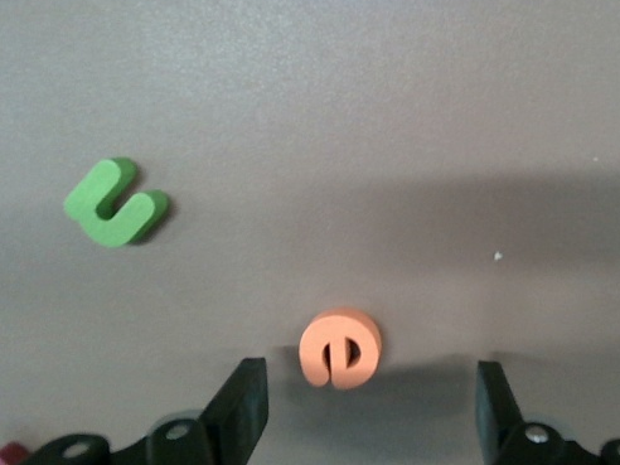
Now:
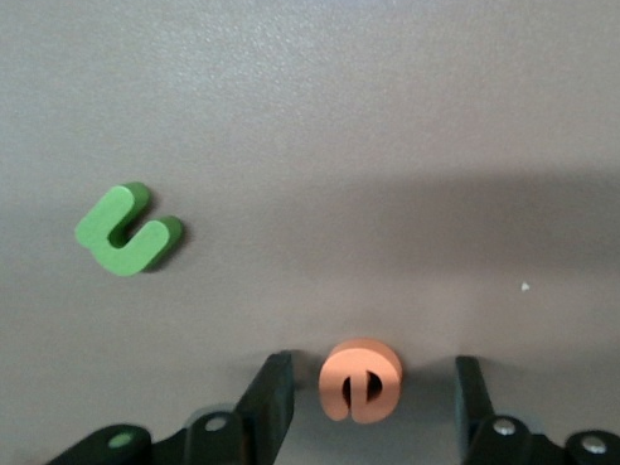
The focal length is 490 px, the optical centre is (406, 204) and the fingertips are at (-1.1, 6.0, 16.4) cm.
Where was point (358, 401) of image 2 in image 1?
[338, 367]
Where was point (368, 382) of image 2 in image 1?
[347, 349]
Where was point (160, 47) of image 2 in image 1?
[145, 26]
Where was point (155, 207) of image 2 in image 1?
[141, 181]
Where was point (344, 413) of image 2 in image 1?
[325, 379]
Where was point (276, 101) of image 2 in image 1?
[257, 78]
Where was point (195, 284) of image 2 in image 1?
[180, 256]
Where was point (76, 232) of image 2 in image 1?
[65, 205]
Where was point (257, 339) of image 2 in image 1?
[240, 311]
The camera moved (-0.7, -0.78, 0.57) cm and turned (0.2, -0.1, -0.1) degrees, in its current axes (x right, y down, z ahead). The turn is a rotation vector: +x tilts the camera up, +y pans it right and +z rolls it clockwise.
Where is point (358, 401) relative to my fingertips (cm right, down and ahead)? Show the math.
Same point in image 1: (338, 367)
Lens distortion: small
Corrected for the turn = (338, 367) rotated by (-0.2, 0.1, 0.1) degrees = (339, 369)
Shift in y = 369 - 401 = -32 px
Pixels from centre = 369 - 204 = 165 px
Depth = (focal length * move down - pixels from centre * move ahead) / shift = (490 * (-0.78) - 165 * 0.57) / (-32) = (-382.2 - 94.05) / (-32) = -476.25 / (-32) = 14.9 cm
Right of the camera = (x - centre x) * depth / focal length = (358 - 406) * 14.9 / 490 = -1.5 cm
Down from the camera = (y - centre y) * depth / focal length = (401 - 204) * 14.9 / 490 = 6.0 cm
From the fingertips = (right, down, depth) - fingertips = (-1.5, 6.0, 14.9) - (-1.1, 6.0, 16.4) = (-0.4, 0.0, -1.5) cm
Between the fingers? yes
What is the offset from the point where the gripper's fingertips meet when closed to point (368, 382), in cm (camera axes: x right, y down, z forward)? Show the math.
Same point in image 1: (347, 349)
Lens distortion: small
Corrected for the turn = (347, 349) rotated by (-0.2, 0.1, 0.1) degrees = (348, 351)
Shift in y = 351 - 382 = -31 px
Pixels from centre = 351 - 204 = 147 px
Depth = (focal length * move down - pixels from centre * move ahead) / shift = (490 * (-0.78) - 147 * 0.57) / (-31) = (-382.2 - 83.79) / (-31) = -465.99 / (-31) = 15.0 cm
Right of the camera = (x - centre x) * depth / focal length = (368 - 406) * 15.0 / 490 = -1.2 cm
Down from the camera = (y - centre y) * depth / focal length = (382 - 204) * 15.0 / 490 = 5.4 cm
From the fingertips = (right, down, depth) - fingertips = (-1.2, 5.4, 15.0) - (-1.1, 6.0, 16.4) = (-0.1, -0.6, -1.4) cm
Between the fingers? yes
